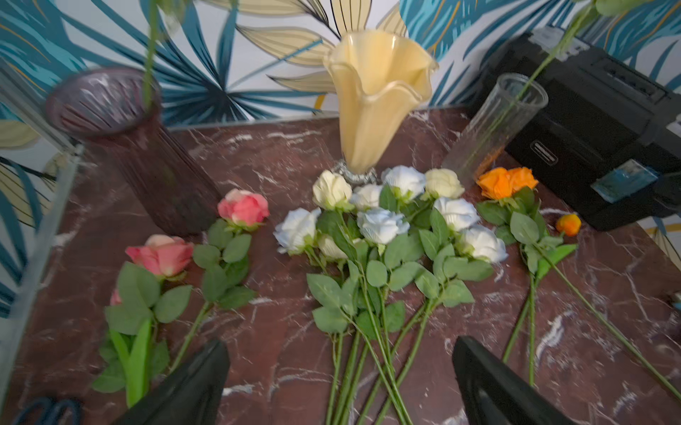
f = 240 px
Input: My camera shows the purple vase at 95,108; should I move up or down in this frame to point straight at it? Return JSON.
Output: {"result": "up"}
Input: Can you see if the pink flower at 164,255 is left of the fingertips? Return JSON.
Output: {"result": true}
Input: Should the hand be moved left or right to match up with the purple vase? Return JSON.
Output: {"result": "left"}
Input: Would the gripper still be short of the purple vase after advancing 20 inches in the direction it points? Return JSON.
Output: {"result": false}
